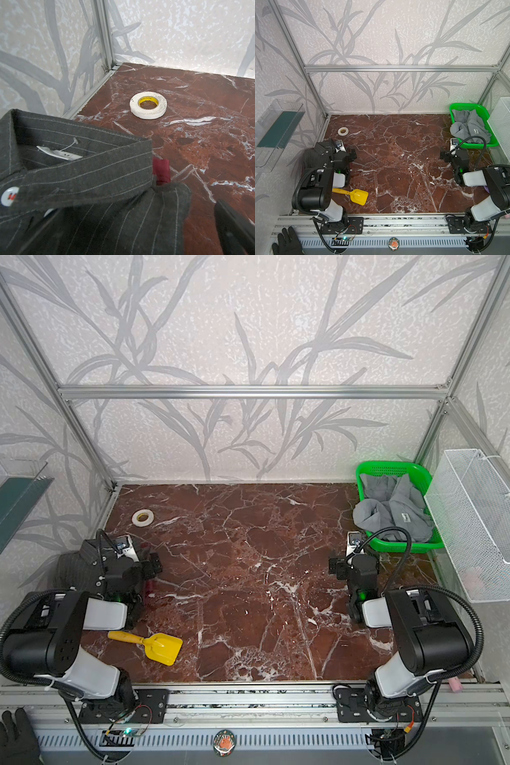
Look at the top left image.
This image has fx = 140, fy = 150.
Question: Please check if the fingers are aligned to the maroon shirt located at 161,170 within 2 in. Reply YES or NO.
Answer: YES.

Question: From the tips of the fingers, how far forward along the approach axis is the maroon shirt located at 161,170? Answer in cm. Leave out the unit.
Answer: 6

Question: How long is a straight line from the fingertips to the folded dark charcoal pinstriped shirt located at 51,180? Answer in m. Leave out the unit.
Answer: 0.06

